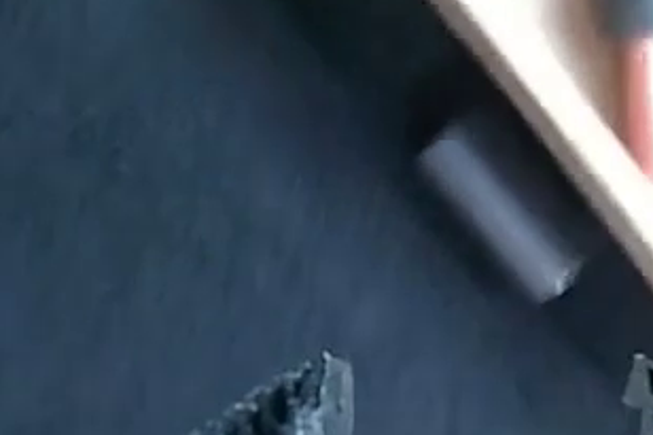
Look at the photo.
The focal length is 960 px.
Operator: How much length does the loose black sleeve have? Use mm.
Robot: About 39 millimeters.
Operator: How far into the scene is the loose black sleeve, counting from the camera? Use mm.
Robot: About 178 millimeters.
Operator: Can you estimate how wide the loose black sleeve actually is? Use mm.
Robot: About 19 millimeters.
